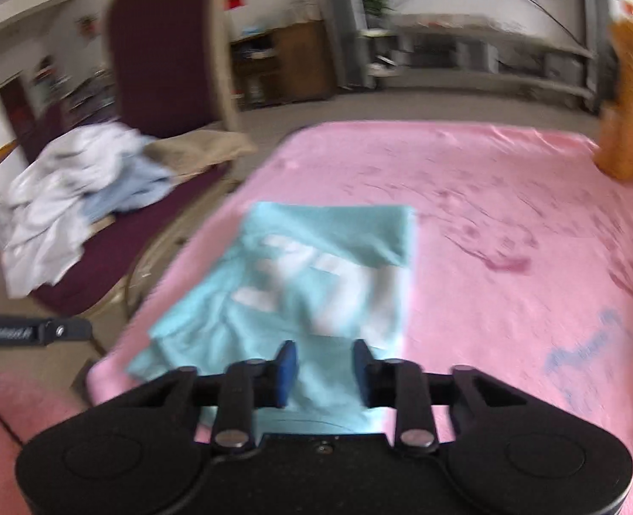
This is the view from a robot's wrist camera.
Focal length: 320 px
The surface at column 435, row 58 and the surface at column 384, row 135 differ in depth, and the closer of them is the surface at column 384, row 135.
In this image, the depth of the surface at column 517, row 43 is roughly 1.48 metres.
A string stretched from the surface at column 444, row 29 to the surface at column 435, row 58 would measure 0.25 metres.
Seen from the camera, the surface at column 303, row 377 lies at a depth of 0.22 metres.
The estimated depth of the surface at column 444, row 29 from the camera is 1.56 metres.
From the lens, the surface at column 361, row 144 is about 0.50 metres away.
The distance from the camera to the surface at column 520, row 83 is 1.63 metres.
